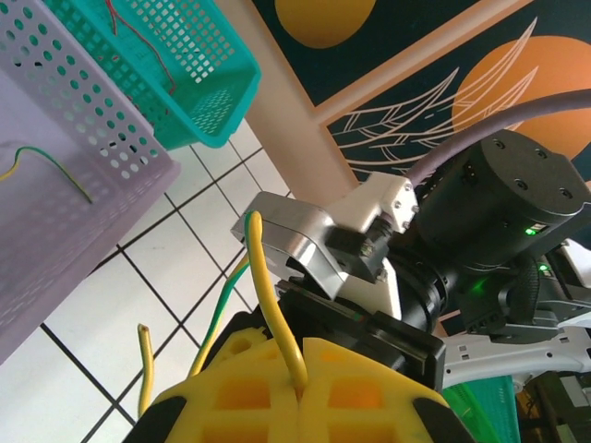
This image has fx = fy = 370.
Which of pixel (403, 316) and pixel (337, 376) is at the greater distance from the camera? Answer in a sentence.
Answer:
Of pixel (403, 316) and pixel (337, 376), the more remote from the camera is pixel (403, 316).
Tell me: pixel (459, 296) or pixel (268, 41), which is nearer the camera? Answer in a sentence.
Answer:
Of pixel (459, 296) and pixel (268, 41), the one in front from the camera's view is pixel (459, 296).
What distance is there between pixel (286, 98) and pixel (293, 178)? Tell me briefly.
Answer:
distance from pixel (286, 98) to pixel (293, 178) is roughly 164 mm
What's the spatial distance between pixel (403, 316) and pixel (268, 41)? Answer in a sentence.
Answer:
The actual distance between pixel (403, 316) and pixel (268, 41) is close to 625 mm.
closer one? pixel (293, 178) / pixel (46, 387)
Answer in a sentence.
Answer:
Comparing how far pixel (293, 178) and pixel (46, 387) are from the camera, the nearer is pixel (46, 387).
What depth would a depth sensor at the camera report for pixel (286, 98)? Answer in a sentence.
Answer:
As far as I can tell, pixel (286, 98) is 705 mm from the camera.
What is the Euclidean distance between pixel (459, 296) and pixel (337, 376)? Tell me briefly.
Answer:
The distance of pixel (459, 296) from pixel (337, 376) is about 211 mm.
